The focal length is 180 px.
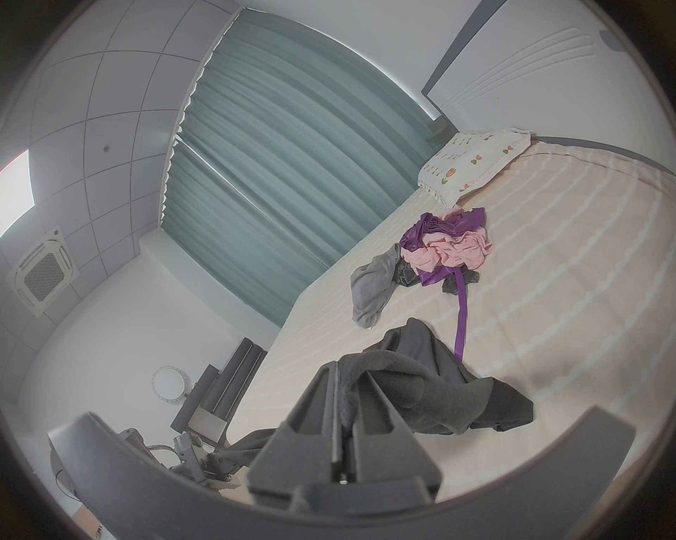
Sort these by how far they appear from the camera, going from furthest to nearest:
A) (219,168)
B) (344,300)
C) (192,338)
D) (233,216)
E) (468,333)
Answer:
(192,338)
(233,216)
(219,168)
(344,300)
(468,333)

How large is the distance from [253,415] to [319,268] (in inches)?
63.25

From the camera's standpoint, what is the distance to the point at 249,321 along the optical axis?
2704 millimetres

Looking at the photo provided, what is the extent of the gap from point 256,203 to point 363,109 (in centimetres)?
138.0

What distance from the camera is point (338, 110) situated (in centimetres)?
119.4

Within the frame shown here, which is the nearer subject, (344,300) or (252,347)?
(344,300)

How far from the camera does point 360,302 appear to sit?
0.575 m

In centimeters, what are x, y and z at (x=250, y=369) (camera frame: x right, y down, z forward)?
(-126.8, 144.4, 229.6)

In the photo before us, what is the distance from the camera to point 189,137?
1.444m

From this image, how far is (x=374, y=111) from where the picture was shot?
3.787 ft

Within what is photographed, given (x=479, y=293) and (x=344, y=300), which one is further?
(x=344, y=300)

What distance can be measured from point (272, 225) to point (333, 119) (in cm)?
122.9

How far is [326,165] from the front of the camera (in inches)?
58.08

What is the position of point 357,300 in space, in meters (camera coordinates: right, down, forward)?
(0.065, 0.099, 0.582)

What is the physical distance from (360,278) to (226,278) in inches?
106.24

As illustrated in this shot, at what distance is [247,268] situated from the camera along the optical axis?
2383 mm

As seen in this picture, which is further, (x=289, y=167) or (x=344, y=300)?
(x=289, y=167)

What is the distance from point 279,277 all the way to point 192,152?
192.2cm

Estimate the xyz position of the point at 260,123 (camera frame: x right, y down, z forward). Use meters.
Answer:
(-0.718, -1.362, 1.325)

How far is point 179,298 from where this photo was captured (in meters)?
2.335

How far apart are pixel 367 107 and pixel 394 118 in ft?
0.771

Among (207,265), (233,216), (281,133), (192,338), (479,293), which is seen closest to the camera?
(479,293)

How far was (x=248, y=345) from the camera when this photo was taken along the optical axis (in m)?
2.500
